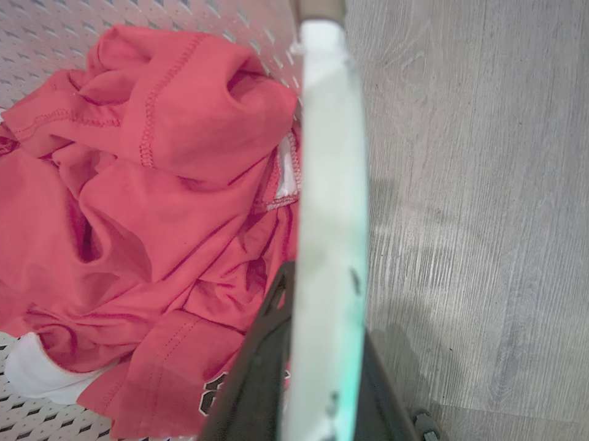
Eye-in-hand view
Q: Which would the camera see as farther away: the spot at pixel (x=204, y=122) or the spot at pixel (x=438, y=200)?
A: the spot at pixel (x=438, y=200)
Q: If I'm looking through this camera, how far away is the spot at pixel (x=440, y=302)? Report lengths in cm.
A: 34.2 centimeters
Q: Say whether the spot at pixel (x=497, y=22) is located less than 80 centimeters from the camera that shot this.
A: yes
